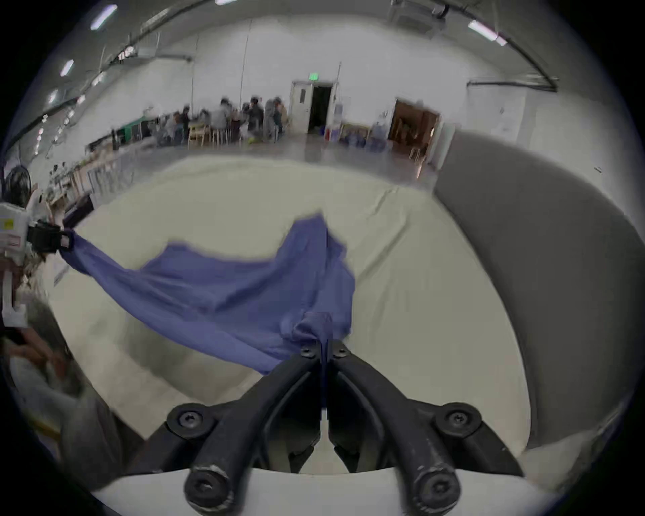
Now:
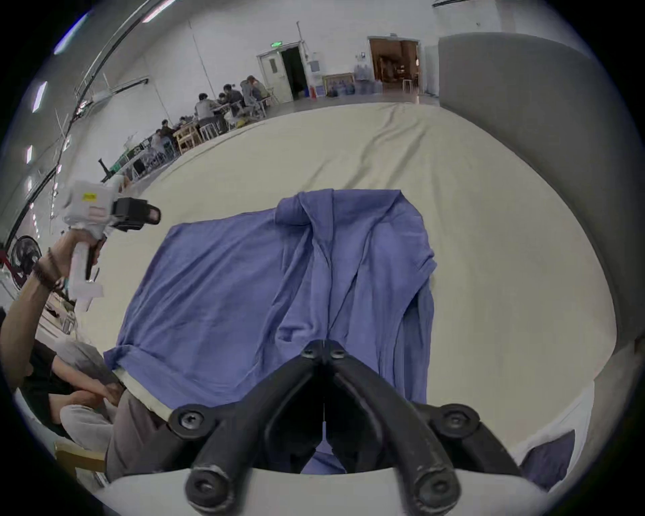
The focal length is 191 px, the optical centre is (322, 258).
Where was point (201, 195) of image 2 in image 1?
[189, 232]
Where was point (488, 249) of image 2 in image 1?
[403, 371]
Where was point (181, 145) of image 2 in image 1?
[191, 137]
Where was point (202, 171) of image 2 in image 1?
[197, 198]
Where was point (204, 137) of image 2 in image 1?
[214, 140]
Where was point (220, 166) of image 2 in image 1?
[214, 203]
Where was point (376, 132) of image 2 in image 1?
[359, 221]
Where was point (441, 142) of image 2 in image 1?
[413, 248]
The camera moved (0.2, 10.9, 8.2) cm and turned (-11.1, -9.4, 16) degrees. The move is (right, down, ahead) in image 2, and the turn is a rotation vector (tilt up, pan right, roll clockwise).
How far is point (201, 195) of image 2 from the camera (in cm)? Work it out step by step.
Same point in image 1: (189, 232)
Lens distortion: too large to triangulate
Estimated depth ≈ 47.1 cm
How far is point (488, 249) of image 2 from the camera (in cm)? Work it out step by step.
Same point in image 1: (403, 371)
Lens distortion: too large to triangulate
Estimated depth ≈ 20.8 cm
